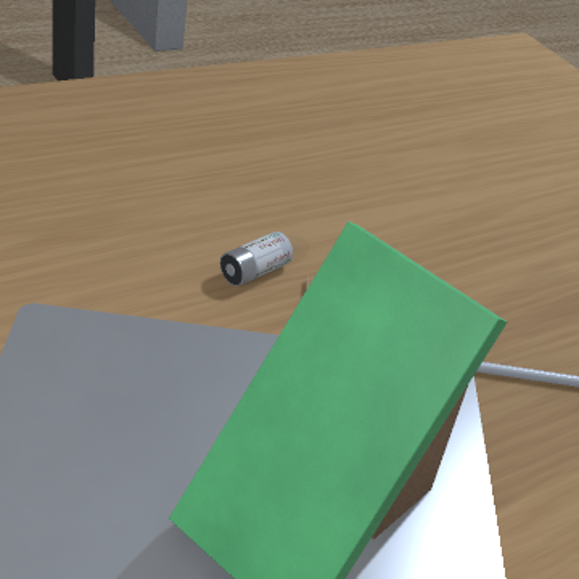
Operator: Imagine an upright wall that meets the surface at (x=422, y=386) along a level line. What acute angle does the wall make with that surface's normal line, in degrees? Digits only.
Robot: 55
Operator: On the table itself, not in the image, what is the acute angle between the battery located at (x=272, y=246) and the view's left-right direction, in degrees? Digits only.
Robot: 43
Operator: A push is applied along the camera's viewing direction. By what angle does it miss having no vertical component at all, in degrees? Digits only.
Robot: 38
